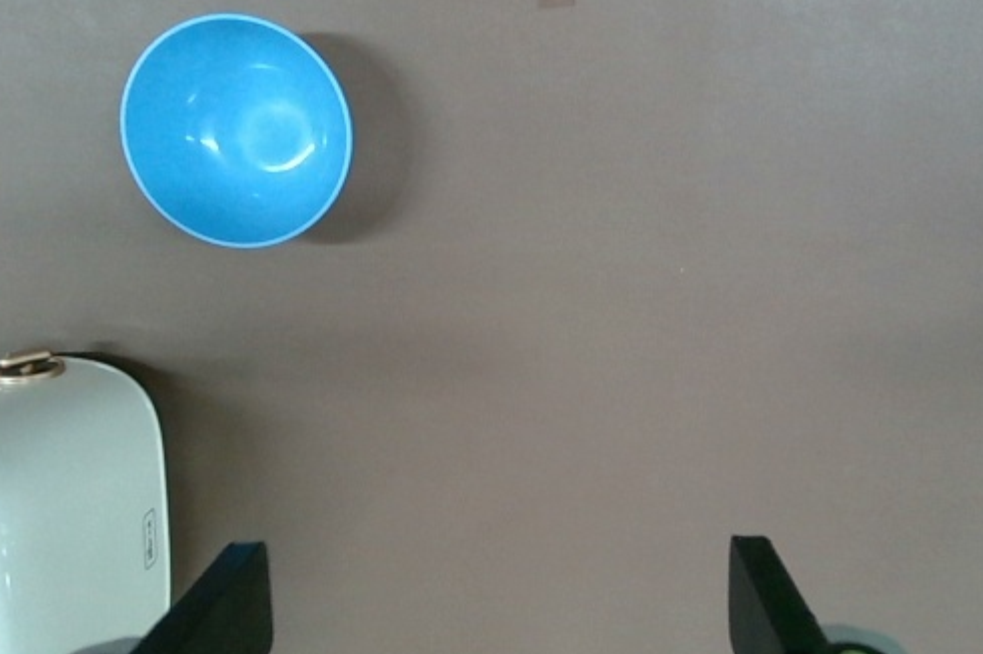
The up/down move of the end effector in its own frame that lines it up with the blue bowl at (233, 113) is 0.127 metres up.
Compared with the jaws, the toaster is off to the left.
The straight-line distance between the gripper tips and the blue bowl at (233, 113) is 0.408 metres.
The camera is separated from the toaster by 0.416 metres.
